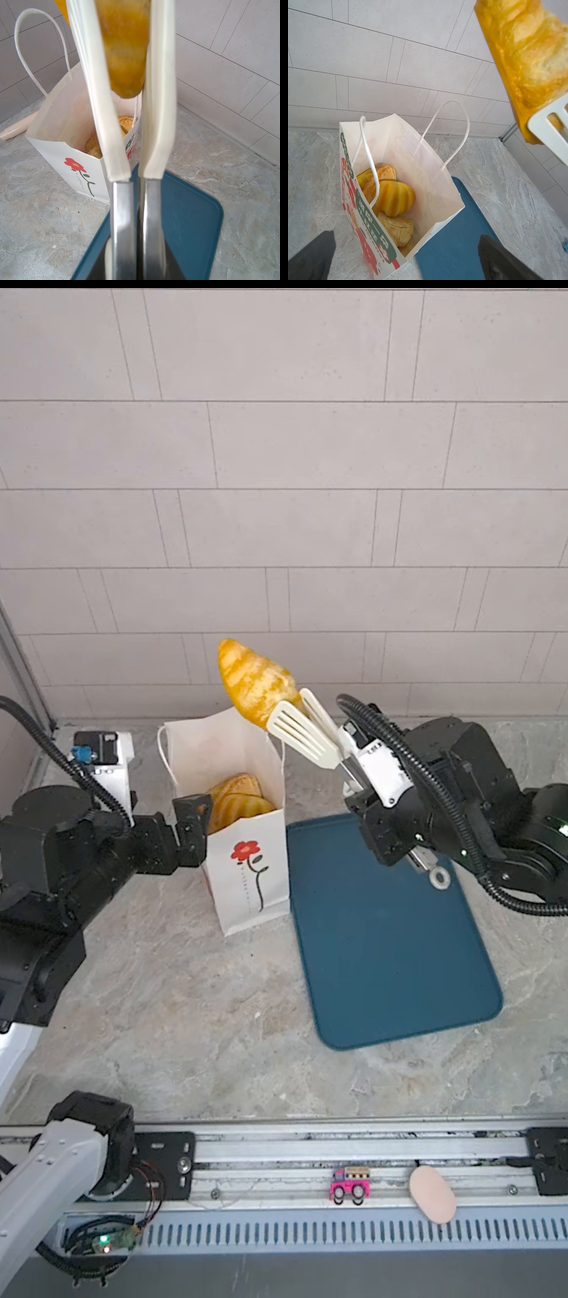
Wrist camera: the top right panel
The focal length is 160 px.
> Along the gripper's forward direction, how far do the fingertips have left to the croissant at (x=529, y=60) (mm)? Leave out the unit.
48
> How far in the gripper's pointing direction does the white paper bag at (x=432, y=170) lie beyond the fingertips (mm)? Leave out the unit.
175
> In the wrist image, what vertical offset does the croissant at (x=529, y=60) have from the end effector's pointing axis (mm)? Leave out the unit. Positive means down.
-90
> Which side of the fingers is the croissant at (x=529, y=60) on, and how far over (mm)? Leave out the unit. Positive means left.
-79
